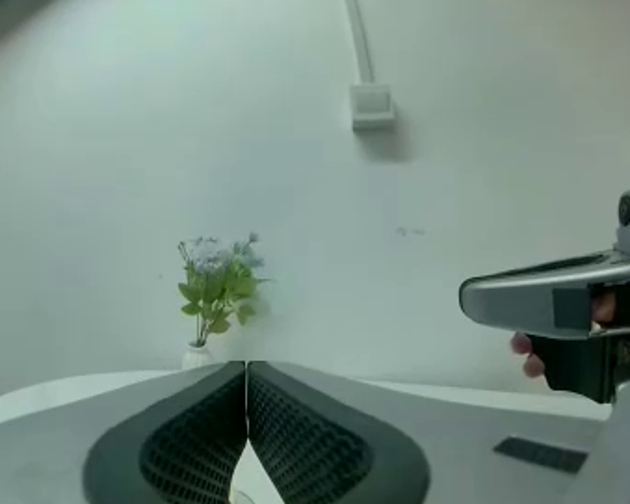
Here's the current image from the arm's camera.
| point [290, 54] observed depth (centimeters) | 58 |
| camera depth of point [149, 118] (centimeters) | 59 |
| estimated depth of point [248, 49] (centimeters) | 58 |
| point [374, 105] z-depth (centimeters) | 54 |
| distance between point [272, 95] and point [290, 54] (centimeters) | 12 |
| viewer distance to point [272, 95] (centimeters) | 58 |
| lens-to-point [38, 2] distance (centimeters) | 58 |
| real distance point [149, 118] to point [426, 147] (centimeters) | 68 |
